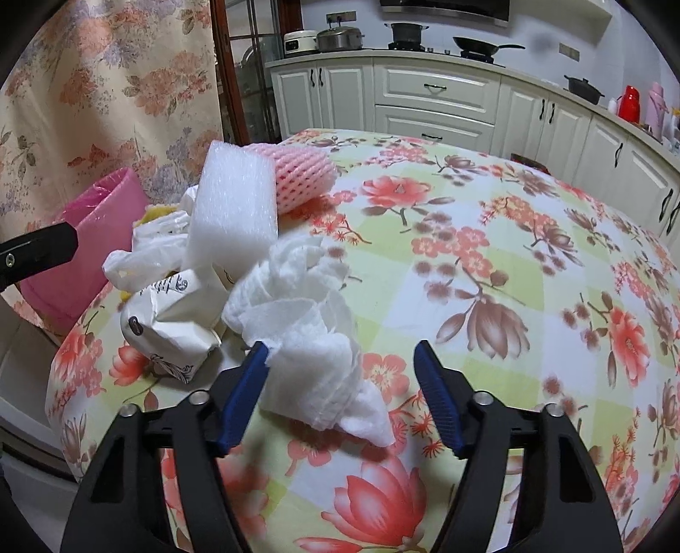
What's the depth to pixel (241, 271)? Give it in cm.
about 14.8cm
depth check: pixel (388, 293) vs pixel (272, 423), which is farther
pixel (388, 293)
Give the depth of pixel (423, 92) relative to the camera. Give it in cm.
about 115.8cm
Tell me the distance from the viewpoint to pixel (404, 265). Give it in cm.
about 19.4cm
Compare pixel (264, 136) with pixel (288, 104): which one is closer to the camera?
pixel (288, 104)
Any idea how far pixel (241, 271) is from pixel (404, 265)? Give it in cm.
about 11.6cm
